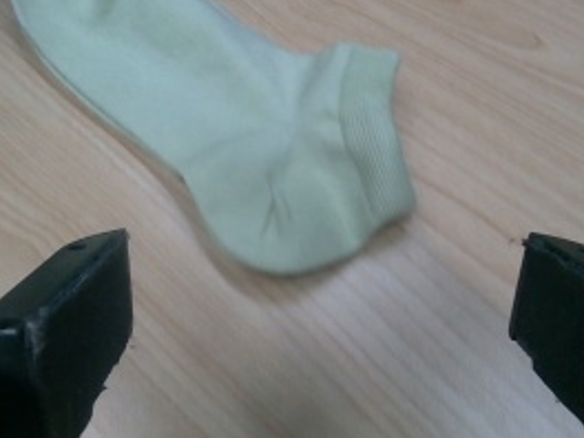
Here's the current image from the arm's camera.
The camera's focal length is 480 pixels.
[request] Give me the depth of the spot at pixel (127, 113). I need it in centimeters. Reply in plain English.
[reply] Depth: 18.9 centimeters.
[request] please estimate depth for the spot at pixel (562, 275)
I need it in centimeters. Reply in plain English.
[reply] It's 8.4 centimeters away.
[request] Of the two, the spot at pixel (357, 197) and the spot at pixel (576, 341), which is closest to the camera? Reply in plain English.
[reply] The spot at pixel (576, 341) sits closer.
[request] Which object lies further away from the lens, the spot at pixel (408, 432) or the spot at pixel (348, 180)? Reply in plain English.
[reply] The spot at pixel (348, 180) is further away.
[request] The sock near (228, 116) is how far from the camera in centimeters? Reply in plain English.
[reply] Approximately 18.5 centimeters.
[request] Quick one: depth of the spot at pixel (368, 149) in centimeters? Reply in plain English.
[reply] 16.4 centimeters from the camera.
